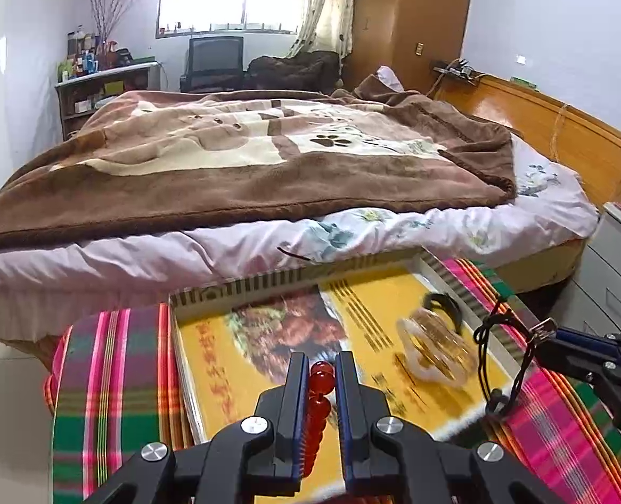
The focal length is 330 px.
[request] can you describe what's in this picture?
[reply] a gripper holds a string of red beads over a shallow box on a plaid cloth, with a bed and other bedroom furniture behind it.
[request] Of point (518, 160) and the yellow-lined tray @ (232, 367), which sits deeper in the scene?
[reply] point (518, 160)
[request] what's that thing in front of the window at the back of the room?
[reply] a dark chair
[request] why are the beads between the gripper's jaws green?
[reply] they aren't green, the beads between the jaws are red.
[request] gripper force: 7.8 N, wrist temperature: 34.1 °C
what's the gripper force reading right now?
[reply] the gripper force is reading 7.8 N.
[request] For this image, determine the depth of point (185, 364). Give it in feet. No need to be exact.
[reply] roughly 1 foot
